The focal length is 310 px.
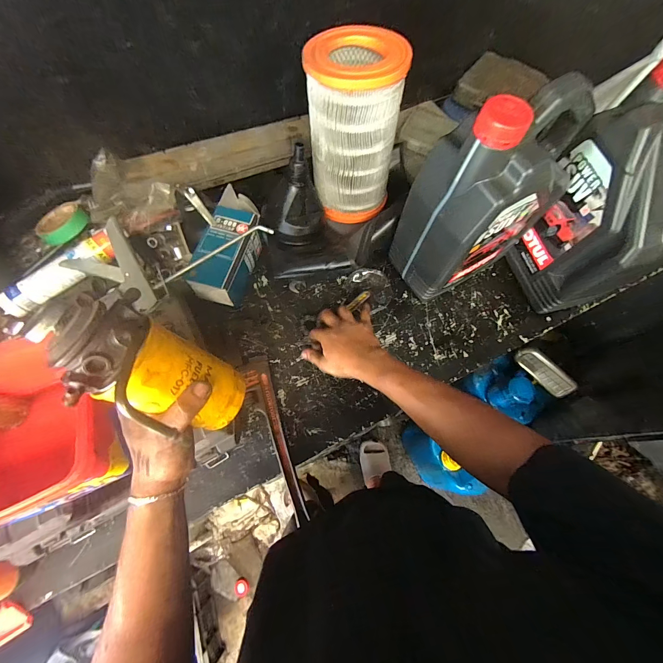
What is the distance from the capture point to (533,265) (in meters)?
0.60

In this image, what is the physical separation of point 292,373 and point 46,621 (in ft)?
3.83

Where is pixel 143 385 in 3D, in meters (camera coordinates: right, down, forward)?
(-0.165, 0.047, 0.270)

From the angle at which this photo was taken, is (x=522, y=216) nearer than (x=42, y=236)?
Yes

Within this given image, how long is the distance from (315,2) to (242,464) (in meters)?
0.81

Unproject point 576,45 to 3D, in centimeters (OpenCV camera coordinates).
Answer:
(54.0, -63.1, 68.2)

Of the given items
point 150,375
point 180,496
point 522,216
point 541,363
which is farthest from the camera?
point 541,363

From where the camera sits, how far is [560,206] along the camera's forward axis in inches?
20.37

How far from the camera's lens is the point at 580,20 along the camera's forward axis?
658 millimetres

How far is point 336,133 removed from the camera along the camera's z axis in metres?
0.50

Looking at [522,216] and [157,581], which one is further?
[522,216]

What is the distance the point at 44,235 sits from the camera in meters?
0.58

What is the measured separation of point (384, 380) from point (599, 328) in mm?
1071

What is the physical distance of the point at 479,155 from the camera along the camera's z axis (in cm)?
36.8

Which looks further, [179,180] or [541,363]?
[541,363]

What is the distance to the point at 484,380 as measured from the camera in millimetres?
1151

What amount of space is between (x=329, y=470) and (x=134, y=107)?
51.16 inches

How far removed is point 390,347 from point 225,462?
14.08 inches

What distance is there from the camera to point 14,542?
39.4 centimetres

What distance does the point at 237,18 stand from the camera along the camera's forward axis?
1.674 ft

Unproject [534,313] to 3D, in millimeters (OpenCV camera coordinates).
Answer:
(419, -37, 639)

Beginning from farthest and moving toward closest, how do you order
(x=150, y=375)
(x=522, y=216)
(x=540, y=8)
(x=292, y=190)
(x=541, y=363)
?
1. (x=541, y=363)
2. (x=540, y=8)
3. (x=292, y=190)
4. (x=522, y=216)
5. (x=150, y=375)

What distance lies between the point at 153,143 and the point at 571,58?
3.060 feet
